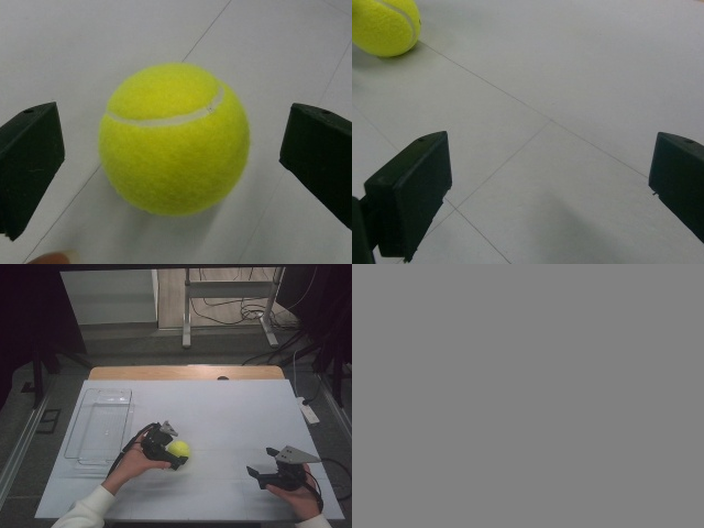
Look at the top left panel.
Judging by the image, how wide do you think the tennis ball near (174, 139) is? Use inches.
2.3
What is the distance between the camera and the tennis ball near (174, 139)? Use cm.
8.1
